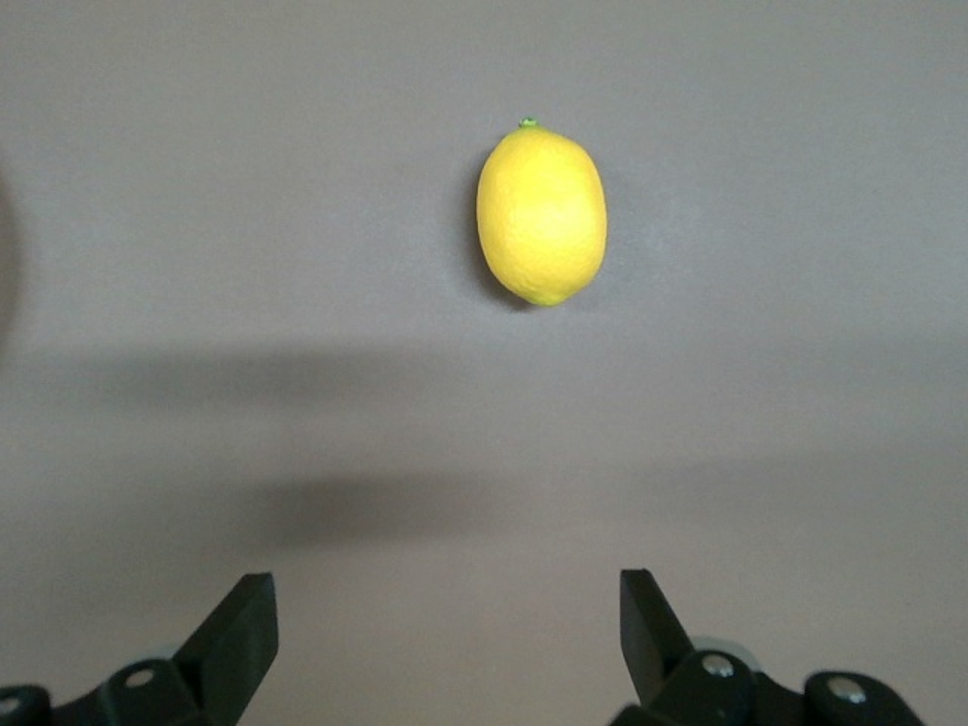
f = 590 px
How far forward until the jaws are level with the lemon located at (542, 217) (centimeters)? Number only. 9.3
Give the up/down error between the gripper's forward axis and the lemon located at (542, 217), measured in the wrist camera view. (in centimeters) Number only. Use signs: + is down. -11.1
Identify whether the lemon located at (542, 217) is left or right of the gripper in the image. right
